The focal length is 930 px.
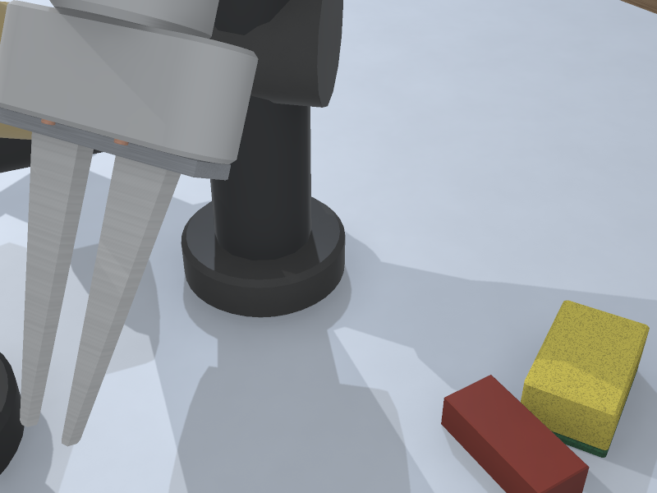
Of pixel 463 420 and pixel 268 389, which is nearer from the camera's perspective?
pixel 463 420

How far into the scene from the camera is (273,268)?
651mm

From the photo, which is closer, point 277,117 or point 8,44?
point 8,44

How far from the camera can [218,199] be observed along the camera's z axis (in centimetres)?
64.4

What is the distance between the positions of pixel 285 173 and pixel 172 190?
0.980 feet

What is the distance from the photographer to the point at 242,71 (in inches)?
12.01

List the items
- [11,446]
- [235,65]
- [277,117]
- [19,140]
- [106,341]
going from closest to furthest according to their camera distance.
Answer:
[235,65]
[106,341]
[11,446]
[277,117]
[19,140]

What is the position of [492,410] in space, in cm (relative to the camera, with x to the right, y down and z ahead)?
(9.9, 9.9, 55.9)

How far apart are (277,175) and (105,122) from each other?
12.11 inches

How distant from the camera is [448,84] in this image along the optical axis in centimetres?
94.3

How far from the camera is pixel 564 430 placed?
564 mm

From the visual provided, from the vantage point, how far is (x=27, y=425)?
35.0 cm

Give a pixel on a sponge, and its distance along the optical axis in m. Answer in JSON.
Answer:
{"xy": [585, 375], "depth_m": 0.562}

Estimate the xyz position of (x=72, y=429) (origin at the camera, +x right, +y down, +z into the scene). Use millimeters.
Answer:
(-94, 67, 339)

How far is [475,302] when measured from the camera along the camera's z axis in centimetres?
67.6

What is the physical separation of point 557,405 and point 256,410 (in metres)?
0.187

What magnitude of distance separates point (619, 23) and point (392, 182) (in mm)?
431

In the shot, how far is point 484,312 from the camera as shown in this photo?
2.191 feet
